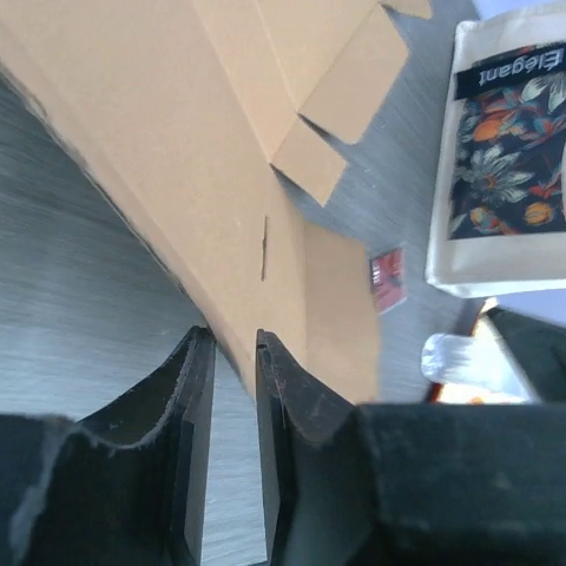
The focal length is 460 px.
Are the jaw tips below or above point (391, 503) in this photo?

above

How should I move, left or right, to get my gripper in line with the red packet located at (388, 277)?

right

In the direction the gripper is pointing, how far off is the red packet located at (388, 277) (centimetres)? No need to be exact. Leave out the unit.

25

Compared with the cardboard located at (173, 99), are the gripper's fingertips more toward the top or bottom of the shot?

bottom

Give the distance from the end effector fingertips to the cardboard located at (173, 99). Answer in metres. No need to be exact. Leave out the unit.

0.18

